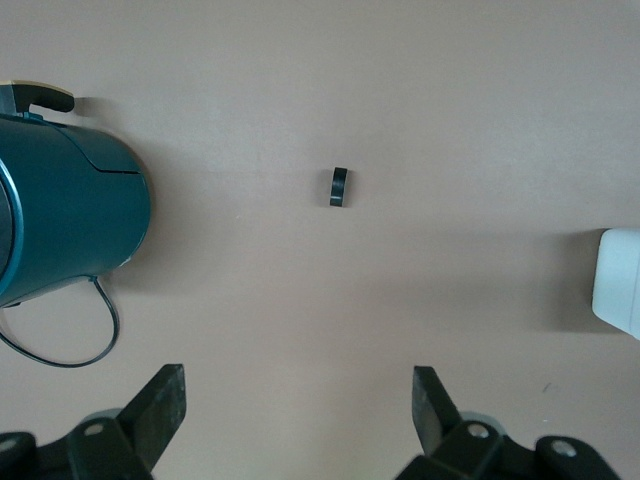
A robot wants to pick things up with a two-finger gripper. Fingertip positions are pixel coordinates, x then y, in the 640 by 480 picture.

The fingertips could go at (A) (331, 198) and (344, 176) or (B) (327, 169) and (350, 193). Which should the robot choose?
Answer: B

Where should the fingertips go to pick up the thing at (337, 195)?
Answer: [[325, 185], [350, 189]]

